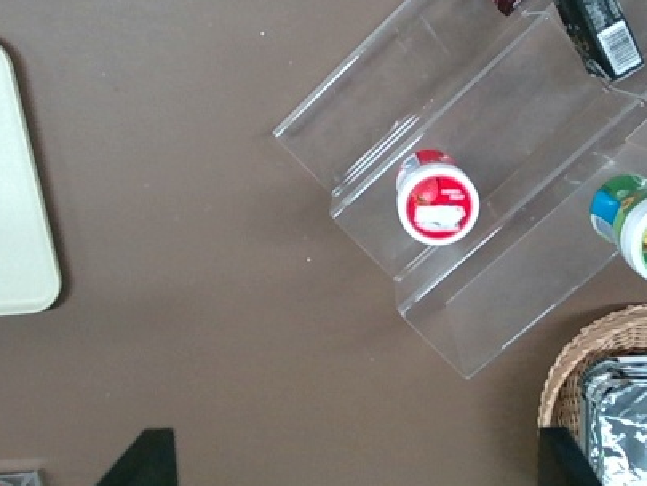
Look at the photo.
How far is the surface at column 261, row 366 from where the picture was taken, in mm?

638 mm

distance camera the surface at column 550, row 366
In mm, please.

620 mm

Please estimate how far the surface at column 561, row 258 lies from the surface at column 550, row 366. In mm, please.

163 mm

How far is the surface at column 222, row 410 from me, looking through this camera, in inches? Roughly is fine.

26 in

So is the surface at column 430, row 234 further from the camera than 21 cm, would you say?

yep

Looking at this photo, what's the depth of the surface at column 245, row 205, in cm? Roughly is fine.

59 cm

